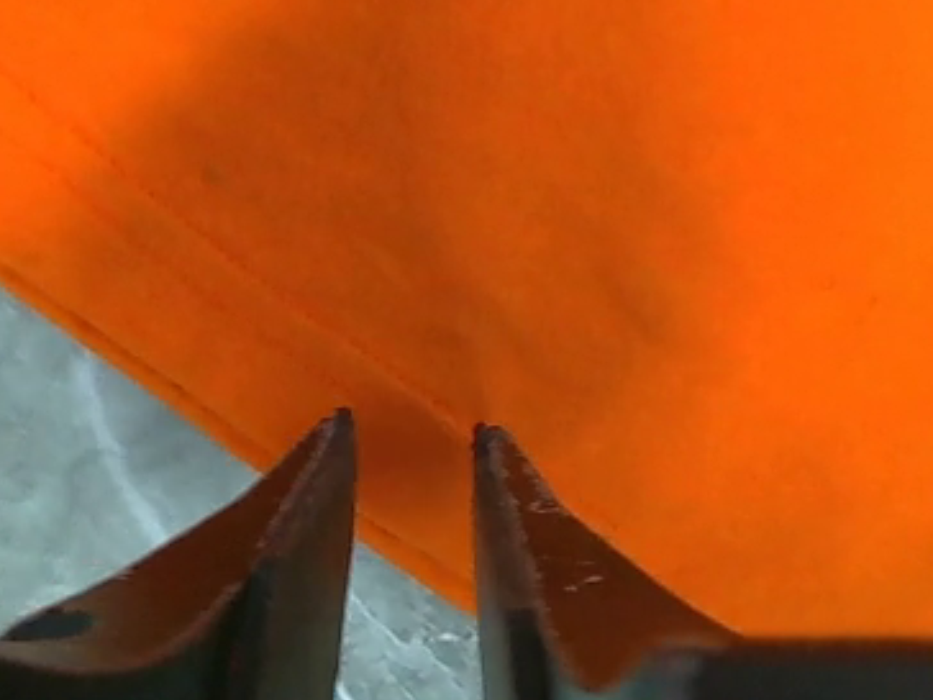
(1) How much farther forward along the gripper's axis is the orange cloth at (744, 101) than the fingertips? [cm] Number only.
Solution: 4.1
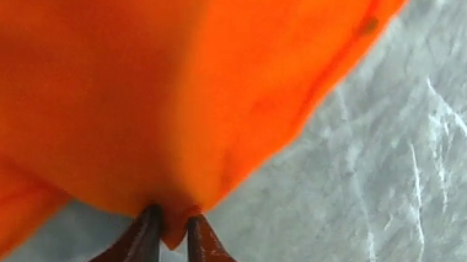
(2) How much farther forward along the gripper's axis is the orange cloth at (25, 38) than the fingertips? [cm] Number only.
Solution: 1.4
